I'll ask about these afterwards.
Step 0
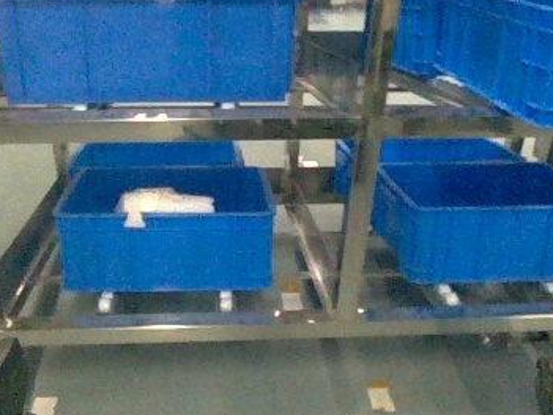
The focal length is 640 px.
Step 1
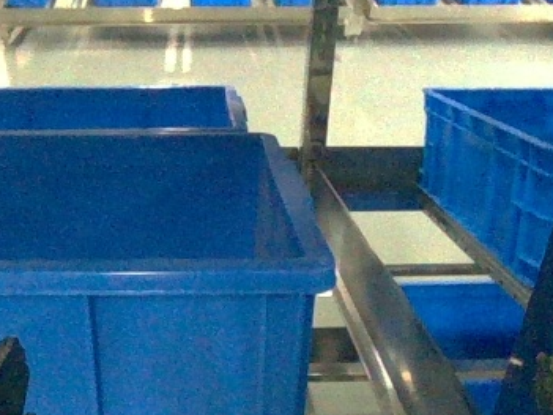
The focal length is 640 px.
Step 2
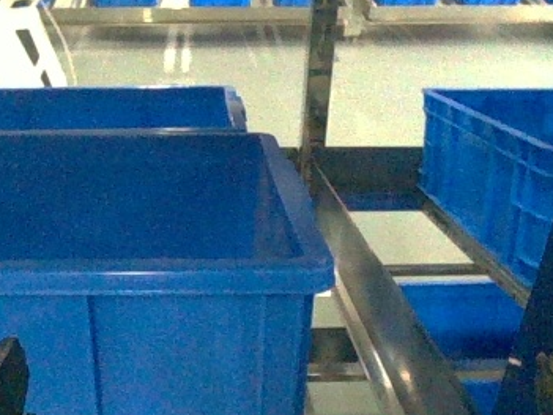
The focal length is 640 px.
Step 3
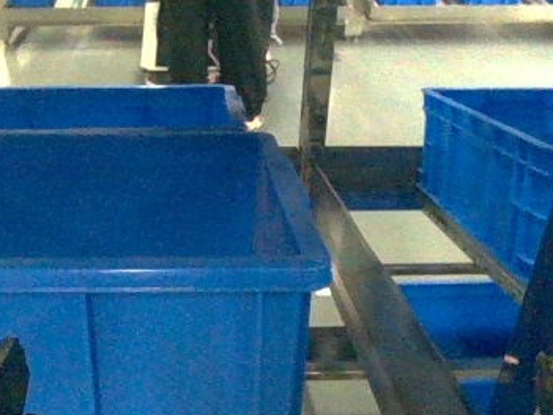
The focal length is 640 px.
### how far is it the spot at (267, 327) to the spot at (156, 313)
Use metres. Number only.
0.06

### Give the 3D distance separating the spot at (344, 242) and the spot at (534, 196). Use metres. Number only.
0.22

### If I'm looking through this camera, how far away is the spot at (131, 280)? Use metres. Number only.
0.34

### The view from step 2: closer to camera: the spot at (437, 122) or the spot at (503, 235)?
spot at (503, 235)

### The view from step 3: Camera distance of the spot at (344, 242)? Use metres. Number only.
0.79

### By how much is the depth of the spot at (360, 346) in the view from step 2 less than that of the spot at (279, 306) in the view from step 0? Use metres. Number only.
0.83

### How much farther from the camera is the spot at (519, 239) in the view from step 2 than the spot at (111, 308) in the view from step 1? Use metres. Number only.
0.38

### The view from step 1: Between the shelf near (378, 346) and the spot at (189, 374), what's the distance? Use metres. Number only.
0.30

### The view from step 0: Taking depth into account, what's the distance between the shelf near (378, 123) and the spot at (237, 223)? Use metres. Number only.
0.36

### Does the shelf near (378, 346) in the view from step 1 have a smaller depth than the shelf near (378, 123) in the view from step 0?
Yes

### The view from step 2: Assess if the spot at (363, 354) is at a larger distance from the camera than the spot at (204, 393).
Yes

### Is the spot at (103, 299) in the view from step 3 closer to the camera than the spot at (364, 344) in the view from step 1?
Yes

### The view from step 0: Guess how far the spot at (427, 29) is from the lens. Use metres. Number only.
1.29

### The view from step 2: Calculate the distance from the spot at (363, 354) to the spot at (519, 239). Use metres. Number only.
0.23

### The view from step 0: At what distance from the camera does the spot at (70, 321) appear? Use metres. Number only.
1.17

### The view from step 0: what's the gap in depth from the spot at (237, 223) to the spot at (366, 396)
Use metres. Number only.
0.20

